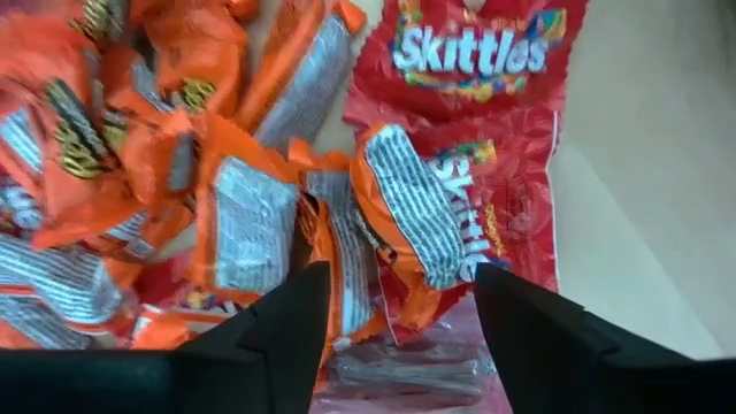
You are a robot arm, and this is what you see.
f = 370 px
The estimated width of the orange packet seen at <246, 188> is 1.3 in.
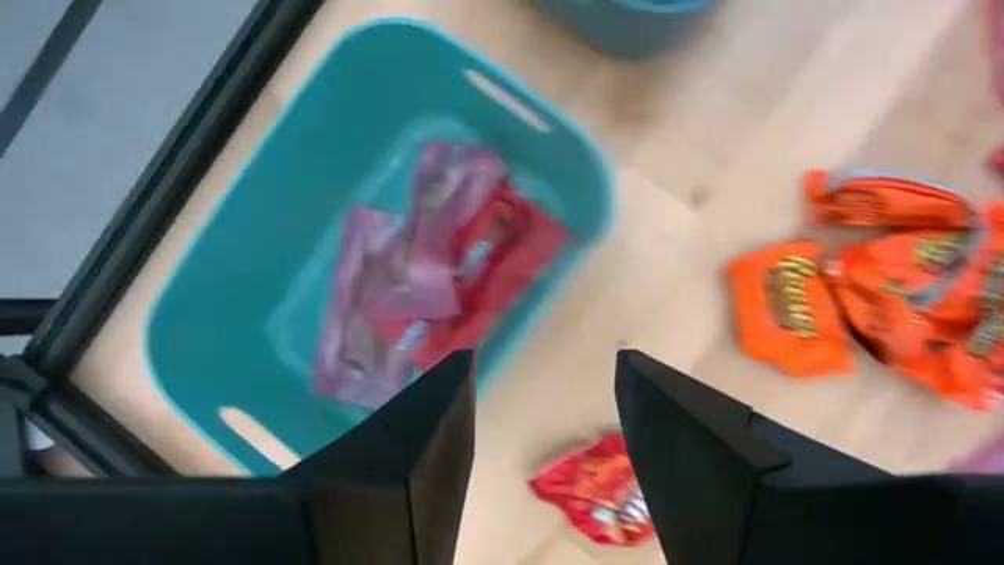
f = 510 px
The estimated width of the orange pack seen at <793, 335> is 1.9 in.
